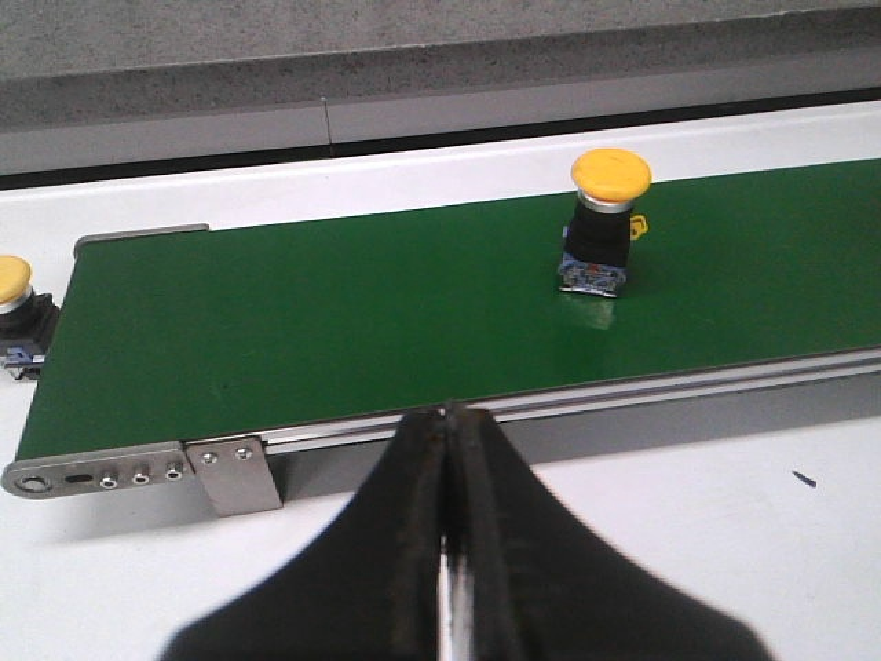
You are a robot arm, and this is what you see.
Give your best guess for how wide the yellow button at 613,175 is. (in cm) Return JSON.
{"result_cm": 3.8}
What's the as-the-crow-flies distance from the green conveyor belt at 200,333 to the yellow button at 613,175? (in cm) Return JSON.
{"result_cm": 22.6}
